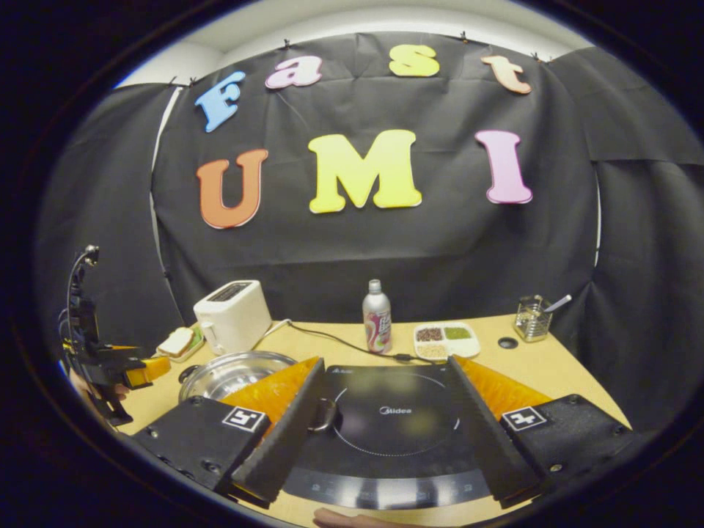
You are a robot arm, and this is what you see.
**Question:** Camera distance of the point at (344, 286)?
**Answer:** about 81.1 centimeters

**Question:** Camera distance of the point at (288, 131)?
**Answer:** about 71.3 centimeters

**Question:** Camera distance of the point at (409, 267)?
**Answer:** about 75.5 centimeters

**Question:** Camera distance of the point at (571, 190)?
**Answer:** about 55.0 centimeters

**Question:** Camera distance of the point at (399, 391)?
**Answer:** about 34.5 centimeters

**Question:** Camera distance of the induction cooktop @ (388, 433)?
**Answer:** about 24.9 centimeters

